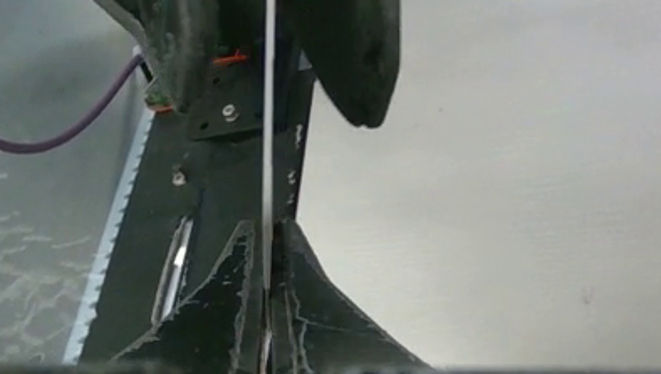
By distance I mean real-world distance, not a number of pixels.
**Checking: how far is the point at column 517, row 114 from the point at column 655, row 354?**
Estimated: 14.2 cm.

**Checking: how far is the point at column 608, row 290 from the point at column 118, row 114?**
Estimated: 34.9 cm.

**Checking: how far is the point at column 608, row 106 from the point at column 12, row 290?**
Estimated: 36.3 cm.

